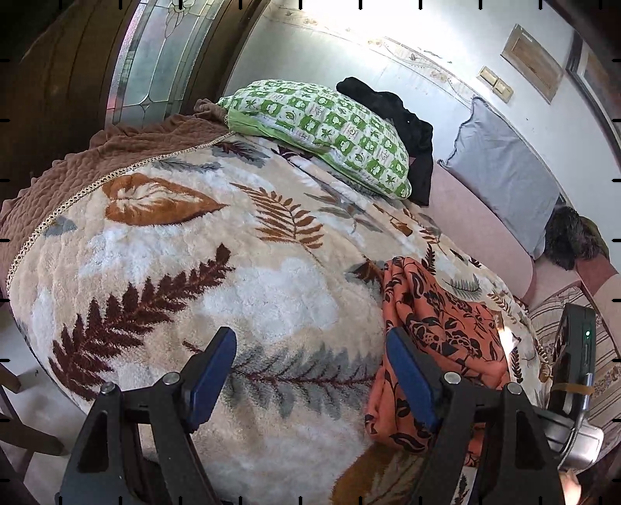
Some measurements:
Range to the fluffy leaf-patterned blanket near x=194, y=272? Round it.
Looks like 0.20 m.
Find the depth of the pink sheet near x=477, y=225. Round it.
I'd estimate 0.66 m.
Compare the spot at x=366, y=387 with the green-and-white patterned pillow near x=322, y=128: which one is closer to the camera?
That would be the spot at x=366, y=387.
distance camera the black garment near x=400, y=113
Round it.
The depth is 0.60 m.
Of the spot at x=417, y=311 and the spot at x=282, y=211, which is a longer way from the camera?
Farther: the spot at x=282, y=211
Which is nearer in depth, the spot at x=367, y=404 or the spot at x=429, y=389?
That's the spot at x=429, y=389.
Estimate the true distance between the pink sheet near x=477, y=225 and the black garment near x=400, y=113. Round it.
My estimate is 0.46 m.
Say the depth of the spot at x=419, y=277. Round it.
Estimated at 0.27 m.
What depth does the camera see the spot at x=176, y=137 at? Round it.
0.36 m.
